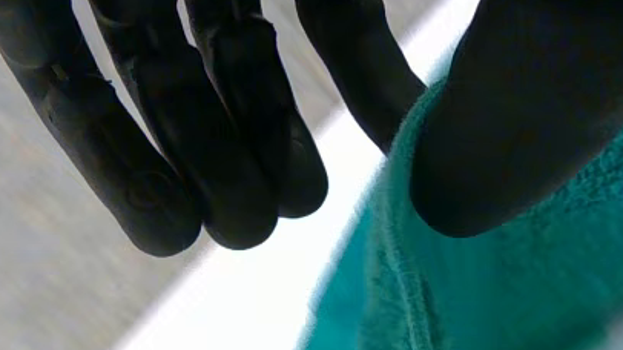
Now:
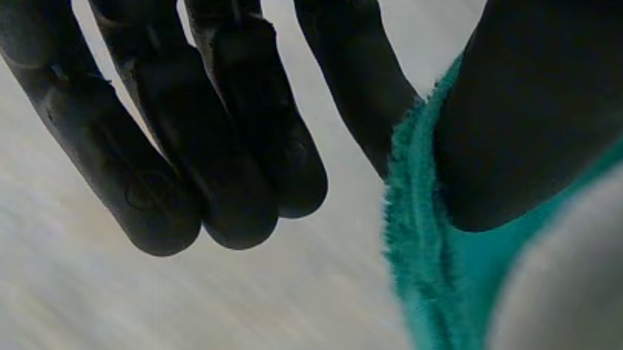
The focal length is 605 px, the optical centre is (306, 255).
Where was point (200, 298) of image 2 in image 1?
out of view
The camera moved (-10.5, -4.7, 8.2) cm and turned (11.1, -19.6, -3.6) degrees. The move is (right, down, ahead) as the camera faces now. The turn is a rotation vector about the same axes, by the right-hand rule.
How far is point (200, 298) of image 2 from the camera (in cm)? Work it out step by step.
In image 1: out of view, so can't triangulate
Depth by eye ≈ 52.4 cm
